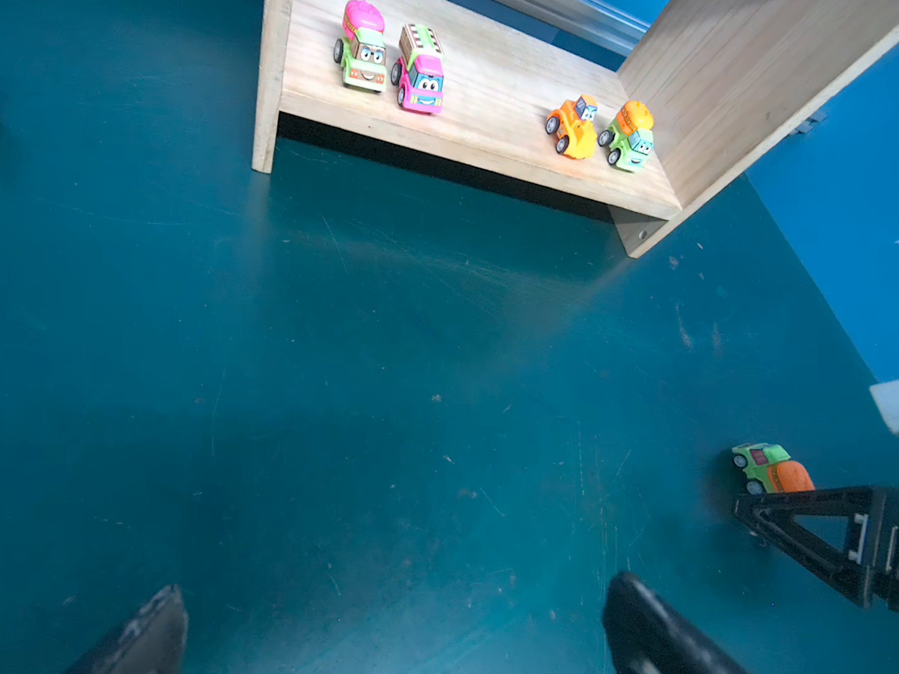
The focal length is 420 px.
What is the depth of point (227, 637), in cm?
18.8
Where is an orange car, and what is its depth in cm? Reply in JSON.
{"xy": [573, 127], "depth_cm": 33.7}
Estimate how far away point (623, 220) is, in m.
0.446
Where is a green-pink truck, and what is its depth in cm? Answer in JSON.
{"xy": [363, 46], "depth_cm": 26.8}
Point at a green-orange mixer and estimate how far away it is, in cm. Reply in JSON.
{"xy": [628, 138], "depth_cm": 35.7}
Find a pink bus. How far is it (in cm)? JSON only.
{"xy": [420, 68], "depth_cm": 27.7}
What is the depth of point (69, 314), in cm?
22.2
